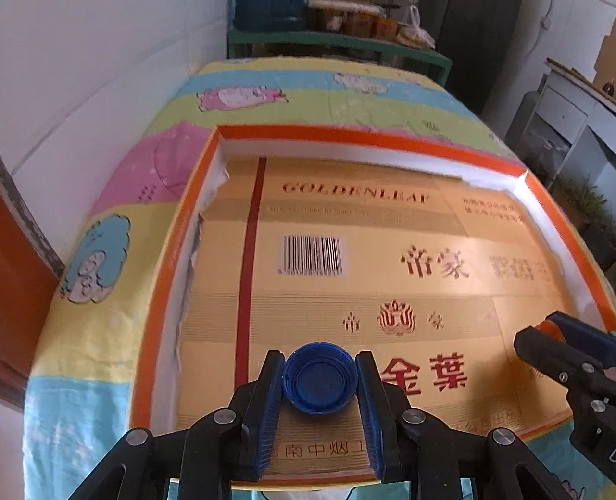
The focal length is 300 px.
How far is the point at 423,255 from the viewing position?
17.5 centimetres

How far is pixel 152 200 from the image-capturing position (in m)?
0.20

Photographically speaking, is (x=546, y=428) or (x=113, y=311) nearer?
(x=546, y=428)

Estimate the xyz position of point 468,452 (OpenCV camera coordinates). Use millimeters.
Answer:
(41, 51, 54)

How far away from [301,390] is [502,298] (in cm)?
14.2

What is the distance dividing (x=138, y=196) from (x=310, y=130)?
0.471ft

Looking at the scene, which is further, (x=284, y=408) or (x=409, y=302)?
(x=409, y=302)

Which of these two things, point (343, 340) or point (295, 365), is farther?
point (343, 340)

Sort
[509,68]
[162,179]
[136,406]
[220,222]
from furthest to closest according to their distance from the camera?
[509,68] > [162,179] > [220,222] > [136,406]

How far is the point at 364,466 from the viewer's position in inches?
3.92

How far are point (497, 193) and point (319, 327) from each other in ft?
0.76

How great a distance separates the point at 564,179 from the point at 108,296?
1.55 metres

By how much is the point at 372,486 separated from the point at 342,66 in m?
0.63

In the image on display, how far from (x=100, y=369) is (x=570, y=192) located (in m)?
1.54

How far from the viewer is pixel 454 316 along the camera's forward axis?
5.93 inches

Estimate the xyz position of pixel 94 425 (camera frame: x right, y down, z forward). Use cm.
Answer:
(-10.5, 8.0, 9.6)

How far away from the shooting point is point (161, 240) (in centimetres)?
17.4

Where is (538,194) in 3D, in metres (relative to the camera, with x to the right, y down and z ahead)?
(0.223, -0.062, 0.224)

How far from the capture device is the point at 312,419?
0.370 ft

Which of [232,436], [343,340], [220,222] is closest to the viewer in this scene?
[232,436]

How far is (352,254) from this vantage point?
16.9 centimetres

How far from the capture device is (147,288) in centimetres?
15.0

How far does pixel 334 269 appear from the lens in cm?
16.1
